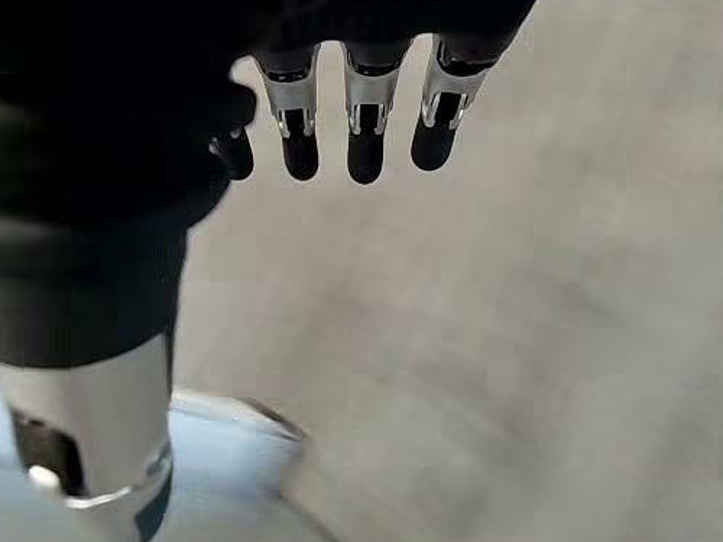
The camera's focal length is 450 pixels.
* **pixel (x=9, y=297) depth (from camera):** 4.7 cm
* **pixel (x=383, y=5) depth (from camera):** 5.7 cm
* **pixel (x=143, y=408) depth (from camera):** 6.0 cm
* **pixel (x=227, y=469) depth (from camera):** 80.0 cm
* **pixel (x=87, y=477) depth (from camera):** 5.9 cm
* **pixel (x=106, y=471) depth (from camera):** 6.0 cm
